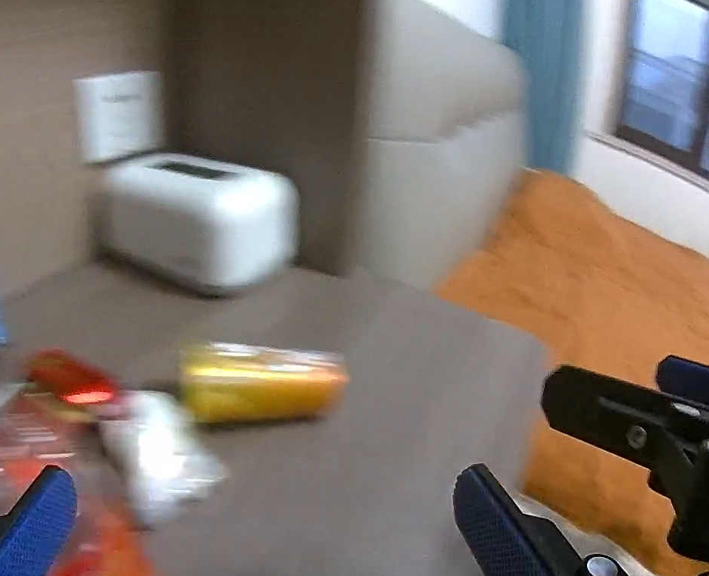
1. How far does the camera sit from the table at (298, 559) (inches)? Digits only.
8.1
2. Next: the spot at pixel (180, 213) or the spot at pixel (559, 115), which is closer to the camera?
spot at pixel (180, 213)
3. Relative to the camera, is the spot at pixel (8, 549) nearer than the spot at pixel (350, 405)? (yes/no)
Yes
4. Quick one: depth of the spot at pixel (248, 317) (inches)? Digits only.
15.0
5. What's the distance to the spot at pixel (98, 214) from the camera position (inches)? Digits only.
15.8
